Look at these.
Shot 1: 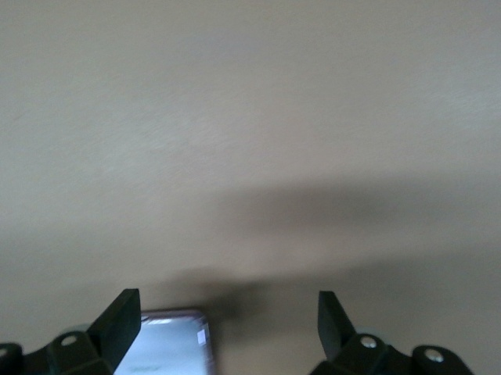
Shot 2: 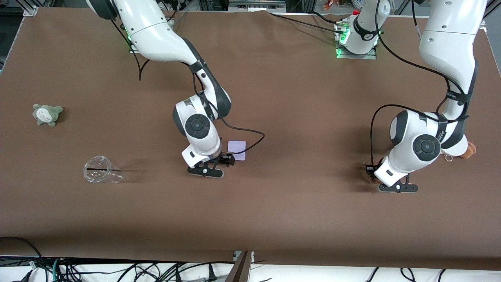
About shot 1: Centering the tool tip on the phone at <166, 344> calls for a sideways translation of 3.9 cm left.
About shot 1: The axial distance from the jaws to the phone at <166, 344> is 0.8 cm.
